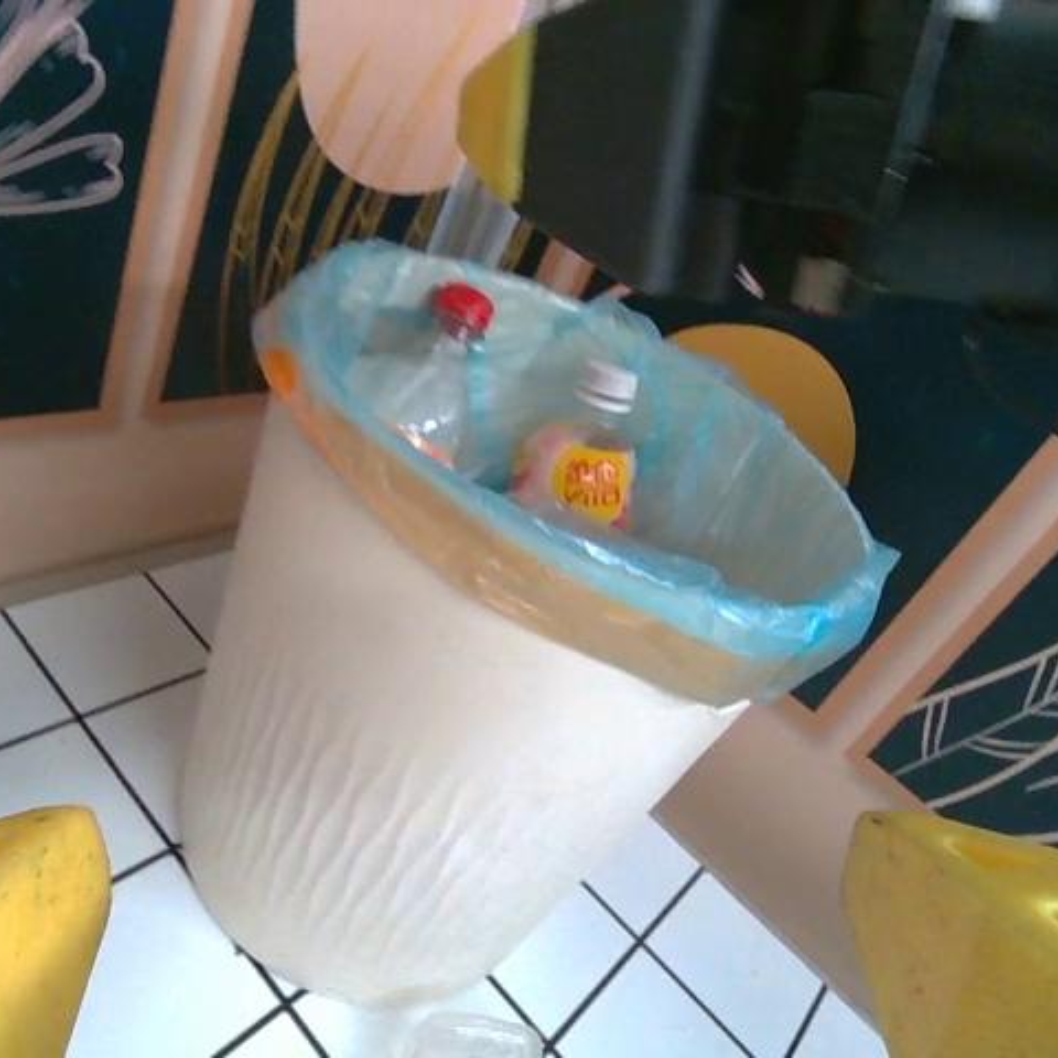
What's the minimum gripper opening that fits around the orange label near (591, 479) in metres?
0.043 m.
